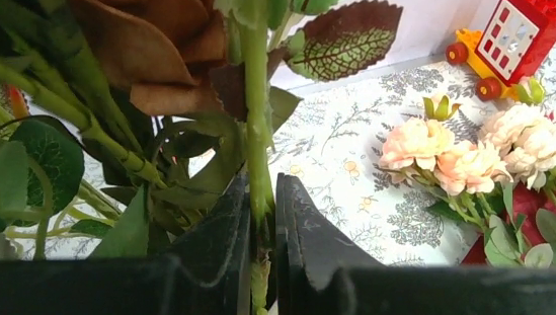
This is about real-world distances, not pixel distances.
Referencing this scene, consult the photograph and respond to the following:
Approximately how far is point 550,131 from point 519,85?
81 mm

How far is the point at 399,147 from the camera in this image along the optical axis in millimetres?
413

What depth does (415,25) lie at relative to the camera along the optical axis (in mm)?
507

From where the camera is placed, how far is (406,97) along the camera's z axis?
1.685ft

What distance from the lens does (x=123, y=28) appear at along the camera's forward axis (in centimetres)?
10.8

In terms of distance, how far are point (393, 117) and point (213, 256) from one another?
1.459 feet

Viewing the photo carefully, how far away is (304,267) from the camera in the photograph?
73 mm

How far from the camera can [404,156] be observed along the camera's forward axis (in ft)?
1.340

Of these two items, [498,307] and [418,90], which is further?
[418,90]

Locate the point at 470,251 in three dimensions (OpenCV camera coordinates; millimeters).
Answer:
(177, 86, 405)

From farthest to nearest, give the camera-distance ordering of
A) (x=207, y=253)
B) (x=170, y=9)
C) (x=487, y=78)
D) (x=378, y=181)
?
(x=487, y=78)
(x=378, y=181)
(x=170, y=9)
(x=207, y=253)

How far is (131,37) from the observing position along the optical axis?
110mm

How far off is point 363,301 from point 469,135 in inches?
19.52

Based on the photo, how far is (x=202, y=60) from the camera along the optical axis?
4.68 inches

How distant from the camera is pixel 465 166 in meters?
0.392

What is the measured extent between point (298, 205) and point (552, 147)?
1.242ft

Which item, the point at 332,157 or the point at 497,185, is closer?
the point at 497,185

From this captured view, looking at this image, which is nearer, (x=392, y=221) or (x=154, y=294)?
(x=154, y=294)

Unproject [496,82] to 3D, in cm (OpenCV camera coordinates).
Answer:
(25.2, -8.7, 49.5)

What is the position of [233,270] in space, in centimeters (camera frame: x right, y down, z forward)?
(-0.7, 1.9, 7.4)

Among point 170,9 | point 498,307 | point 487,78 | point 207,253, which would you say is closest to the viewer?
point 498,307

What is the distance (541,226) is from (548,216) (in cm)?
1.2

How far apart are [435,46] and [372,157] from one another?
19.7cm
